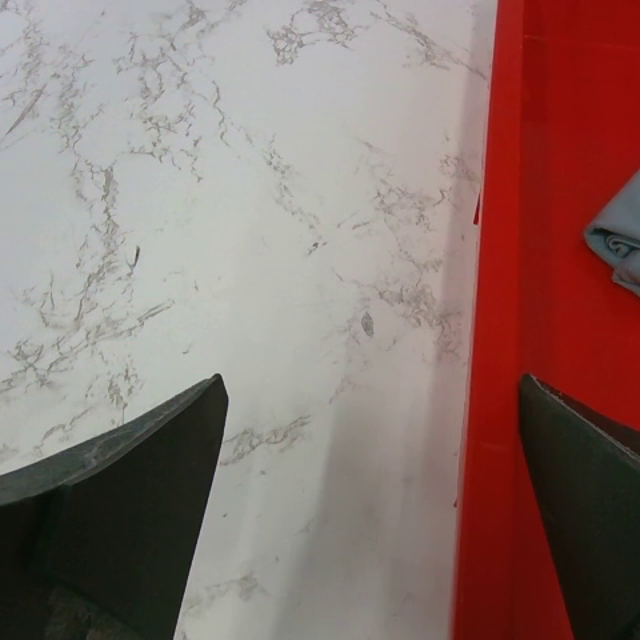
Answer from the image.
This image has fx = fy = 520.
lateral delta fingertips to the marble 81 millimetres left, more or less.
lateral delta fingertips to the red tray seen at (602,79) 159 millimetres right, more or less.
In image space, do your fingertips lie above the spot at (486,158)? No.
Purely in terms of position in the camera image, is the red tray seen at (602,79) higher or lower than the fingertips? In the camera image, the red tray seen at (602,79) appears higher than the fingertips.
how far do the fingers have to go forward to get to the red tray It's 274 millimetres.
